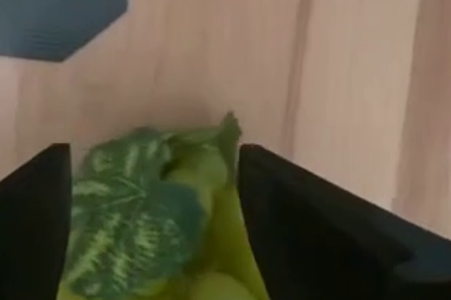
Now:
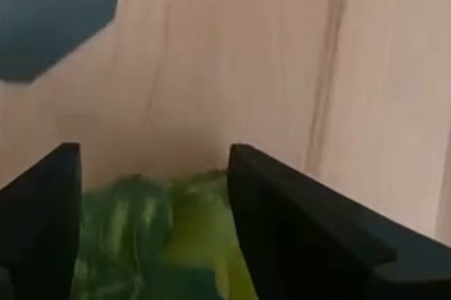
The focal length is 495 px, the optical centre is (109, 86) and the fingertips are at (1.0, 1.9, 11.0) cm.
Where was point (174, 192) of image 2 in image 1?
[173, 139]
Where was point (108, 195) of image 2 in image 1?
[124, 140]
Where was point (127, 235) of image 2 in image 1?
[135, 166]
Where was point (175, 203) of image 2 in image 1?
[174, 146]
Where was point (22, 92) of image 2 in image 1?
[57, 68]
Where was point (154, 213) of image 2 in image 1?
[156, 151]
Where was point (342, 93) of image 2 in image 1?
[313, 63]
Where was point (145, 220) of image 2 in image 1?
[149, 155]
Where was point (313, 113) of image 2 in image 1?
[288, 79]
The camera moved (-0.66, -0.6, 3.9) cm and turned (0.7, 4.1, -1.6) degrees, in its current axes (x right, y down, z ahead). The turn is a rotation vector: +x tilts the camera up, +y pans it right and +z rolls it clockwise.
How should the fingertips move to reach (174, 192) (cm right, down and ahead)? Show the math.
Same point in image 1: (173, 139)
Lens distortion: small
Corrected for the turn = (173, 139) rotated by (-0.7, -4.1, 1.6) degrees = (136, 146)
Parallax in y = 146 - 192 = -46 px
Pixels from centre = 146 - 86 = 60 px
Depth = (focal length × move down - pixels from centre × move ahead) / parallax = (495 × (-0.6) - 60 × 3.9) / (-46) = (-297 - 234) / (-46) = -531 / (-46) = 11.5 cm
Right of the camera = (x - centre x) × depth / focal length = (174 - 109) × 11.5 / 495 = 1.5 cm
Down from the camera = (y - centre y) × depth / focal length = (192 - 86) × 11.5 / 495 = 2.5 cm
From the fingertips = (right, down, depth) - fingertips = (1.5, 2.5, 11.5) - (1.0, 1.9, 11.0) = (0.5, 0.6, 0.5) cm
Between the fingers? yes
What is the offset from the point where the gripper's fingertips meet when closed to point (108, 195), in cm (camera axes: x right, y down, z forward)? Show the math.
Same point in image 1: (124, 140)
Lens distortion: small
Corrected for the turn = (124, 140) rotated by (-0.7, -4.1, 1.6) degrees = (87, 146)
Parallax in y = 146 - 195 = -49 px
Pixels from centre = 146 - 86 = 60 px
Depth = (focal length × move down - pixels from centre × move ahead) / parallax = (495 × (-0.6) - 60 × 3.9) / (-49) = (-297 - 234) / (-49) = -531 / (-49) = 10.8 cm
Right of the camera = (x - centre x) × depth / focal length = (108 - 109) × 10.8 / 495 = 0.0 cm
Down from the camera = (y - centre y) × depth / focal length = (195 - 86) × 10.8 / 495 = 2.4 cm
From the fingertips = (right, down, depth) - fingertips = (0.0, 2.4, 10.8) - (1.0, 1.9, 11.0) = (-1.0, 0.5, -0.2) cm
Between the fingers? yes
